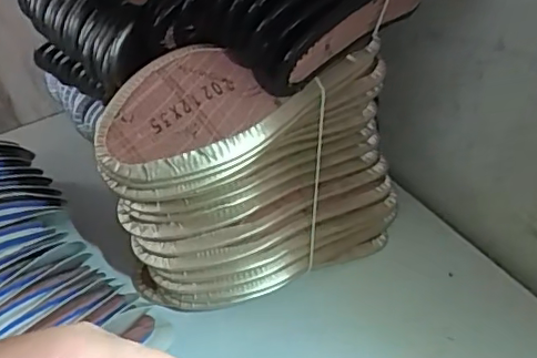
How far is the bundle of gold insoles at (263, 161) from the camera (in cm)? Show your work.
Opposite edges: (100, 175), (390, 177)
Real size ≈ 20.4 cm
Size in pixels = √((390 − 100)² + (177 − 175)²) = 290 px
Focal length ≈ 620 px
Distance = focal length × real size ÷ size in pixels = 620 × 20.4 ÷ 290 = 43.6 cm
